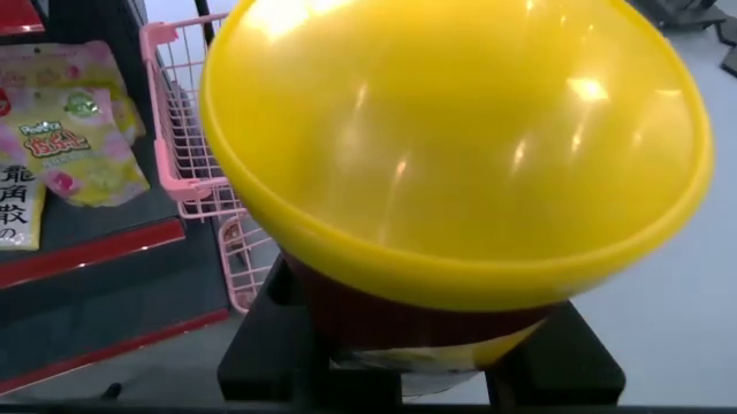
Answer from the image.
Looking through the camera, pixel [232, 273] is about 101.5 cm away.
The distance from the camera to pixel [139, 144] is 65.8 cm.
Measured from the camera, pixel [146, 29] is 54.6 cm away.
